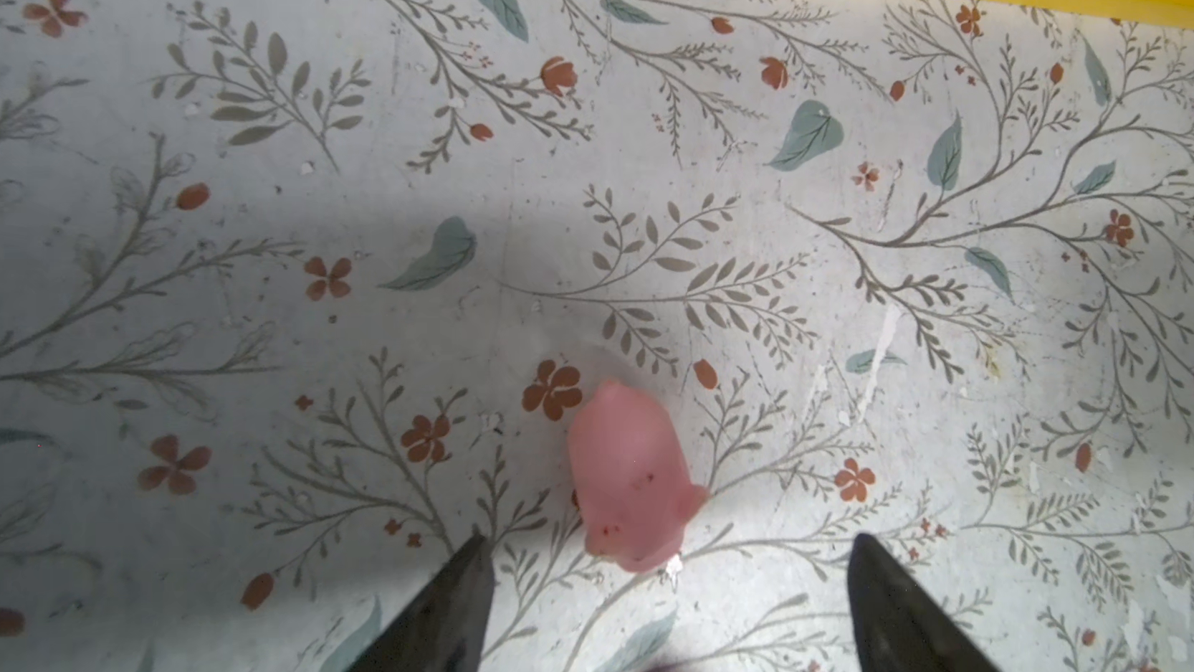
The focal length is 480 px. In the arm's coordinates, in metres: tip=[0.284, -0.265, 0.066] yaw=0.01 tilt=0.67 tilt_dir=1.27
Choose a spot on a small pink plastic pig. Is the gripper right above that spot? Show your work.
Small pink plastic pig: pixel (637, 492)
Spot straight below the gripper: (633, 517)
Error right in the image ≈ 0.001 m
Error up in the image ≈ 0.007 m
Image right, in the arm's axes = (cos(yaw), sin(yaw)) = (cos(0.01), sin(0.01)) = (1.000, 0.010)
Image up, in the arm's axes = (-sin(yaw), cos(yaw)) = (-0.010, 1.000)
Move = error right × image right + error up × image up = 0.001 × (1.000, 0.010) + 0.007 × (-0.010, 1.000) = (0.001, 0.007) m
Goal = tip + move = (0.284, -0.265) + (0.001, 0.007) = (0.285, -0.258) m
Distance to move = √(0.001² + 0.007²) = 0.007 m
Lined up (within 0.02 m)? 0.007 < 0.02, so yes
